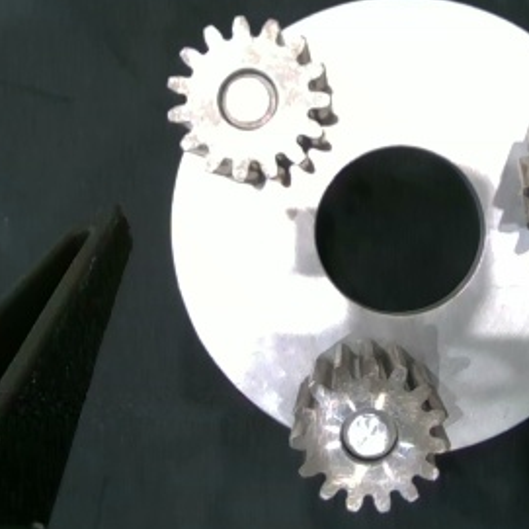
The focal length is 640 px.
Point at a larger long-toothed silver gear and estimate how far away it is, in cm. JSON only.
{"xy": [367, 428], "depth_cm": 16.8}
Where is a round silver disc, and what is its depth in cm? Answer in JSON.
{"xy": [446, 79], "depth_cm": 18.7}
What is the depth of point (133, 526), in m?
0.20
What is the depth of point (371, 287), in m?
0.20
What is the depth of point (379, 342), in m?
0.19
